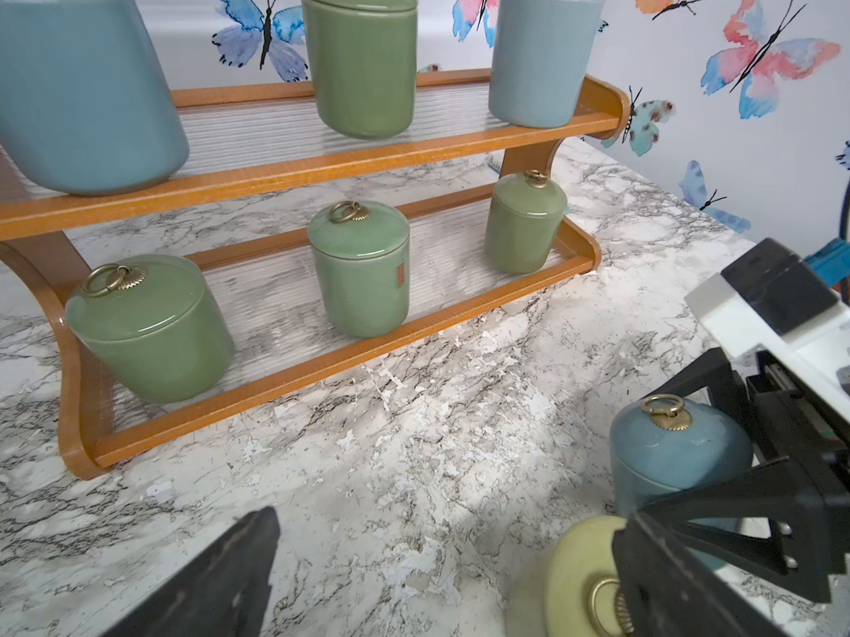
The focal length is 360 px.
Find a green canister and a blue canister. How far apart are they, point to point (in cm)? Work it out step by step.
Green canister: pixel (361, 30), depth ≈ 21.9 cm
Blue canister: pixel (546, 28), depth ≈ 26.5 cm
Offset in the image plane ≈ 13.1 cm
Depth offset = 26.5 − 21.9 = 4.6 cm
Total distance = √(offset in the image plane² + depth offset²) = √(13.1² + 4.6²) = 13.9 cm
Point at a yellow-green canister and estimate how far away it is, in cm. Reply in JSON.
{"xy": [144, 312], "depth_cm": 22.0}
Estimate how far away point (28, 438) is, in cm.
25.8
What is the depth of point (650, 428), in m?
0.209
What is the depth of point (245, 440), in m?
0.274
